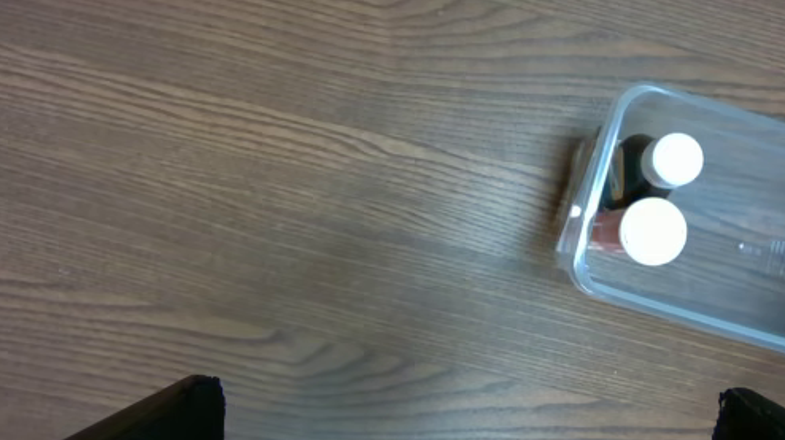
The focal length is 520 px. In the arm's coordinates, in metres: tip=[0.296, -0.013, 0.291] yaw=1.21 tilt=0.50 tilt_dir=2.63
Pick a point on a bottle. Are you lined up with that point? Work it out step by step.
Bottle: pixel (653, 164)
Where the gripper would land: (434, 284)
Gap right in the image ≈ 0.120 m
Gap up in the image ≈ 0.076 m
Image right, in the arm's axes = (cos(yaw), sin(yaw)) = (cos(1.21), sin(1.21)) = (0.353, 0.936)
Image up, in the arm's axes = (-sin(yaw), cos(yaw)) = (-0.936, 0.353)
Move = gap right × image right + gap up × image up = 0.120 × (0.353, 0.936) + 0.076 × (-0.936, 0.353) = (-0.029, 0.139) m
Target = tip + move = (0.296, -0.013) + (-0.029, 0.139) = (0.267, 0.126) m
Distance to move = √((-0.029)² + 0.139²) = 0.142 m
Lined up (within 0.02 m)? 0.142 ≥ 0.02, so no
